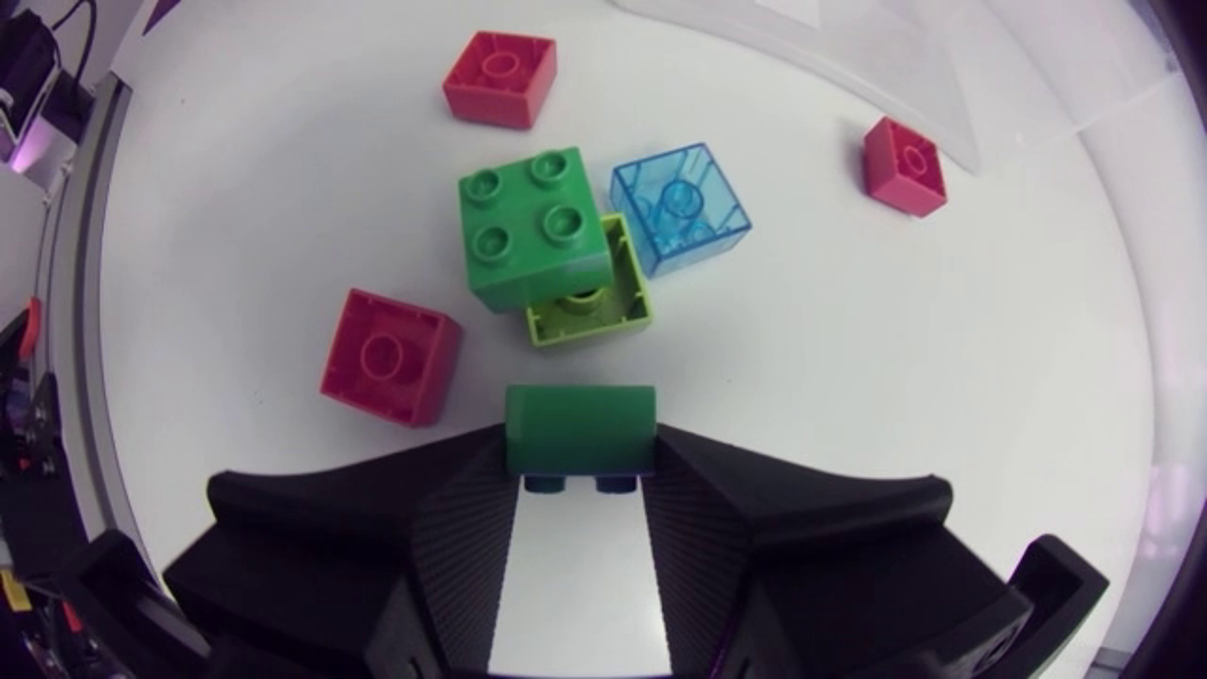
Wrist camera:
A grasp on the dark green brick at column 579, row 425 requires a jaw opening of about 2.1 cm.
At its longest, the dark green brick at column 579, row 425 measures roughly 3.4 cm.
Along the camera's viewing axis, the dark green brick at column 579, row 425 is 9.5 cm out.
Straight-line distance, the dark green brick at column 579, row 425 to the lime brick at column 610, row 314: 3.3 cm.
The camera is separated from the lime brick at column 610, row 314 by 11.5 cm.
